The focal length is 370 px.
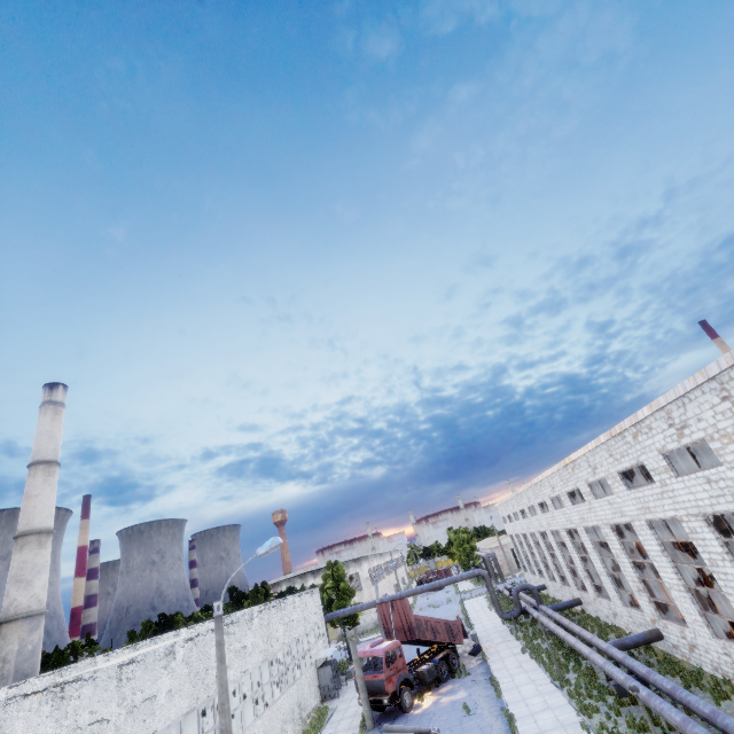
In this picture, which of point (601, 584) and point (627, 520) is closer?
point (627, 520)

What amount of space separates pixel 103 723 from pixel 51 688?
8.91 ft

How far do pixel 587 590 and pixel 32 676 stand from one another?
4336 centimetres

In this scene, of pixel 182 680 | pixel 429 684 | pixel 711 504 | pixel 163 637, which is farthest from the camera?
pixel 163 637

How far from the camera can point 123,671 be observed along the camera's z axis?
46.1 ft

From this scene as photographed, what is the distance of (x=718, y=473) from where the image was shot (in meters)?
13.3

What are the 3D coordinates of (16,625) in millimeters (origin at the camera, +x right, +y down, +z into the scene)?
(-26657, 19676, 27922)

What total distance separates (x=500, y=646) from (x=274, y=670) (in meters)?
21.1

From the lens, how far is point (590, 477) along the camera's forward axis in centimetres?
2331

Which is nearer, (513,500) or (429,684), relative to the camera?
(429,684)

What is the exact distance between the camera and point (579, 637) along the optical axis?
24516 millimetres

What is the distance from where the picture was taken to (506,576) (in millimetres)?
68062

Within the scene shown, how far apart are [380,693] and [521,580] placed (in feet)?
138

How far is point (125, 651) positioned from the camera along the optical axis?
34.6 metres

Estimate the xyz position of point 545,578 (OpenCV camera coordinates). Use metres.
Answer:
(20.80, 24.68, 42.81)

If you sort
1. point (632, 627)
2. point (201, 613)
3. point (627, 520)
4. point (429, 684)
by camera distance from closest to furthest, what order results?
point (627, 520), point (632, 627), point (429, 684), point (201, 613)

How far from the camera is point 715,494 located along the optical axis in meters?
13.8

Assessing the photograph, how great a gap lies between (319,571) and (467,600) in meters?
23.2

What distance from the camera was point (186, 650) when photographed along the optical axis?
17.5m

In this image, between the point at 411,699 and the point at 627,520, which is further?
the point at 411,699

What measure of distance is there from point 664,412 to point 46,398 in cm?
4964

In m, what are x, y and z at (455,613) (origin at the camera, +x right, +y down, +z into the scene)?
(11.92, 32.99, 49.22)

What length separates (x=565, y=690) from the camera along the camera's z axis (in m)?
20.0
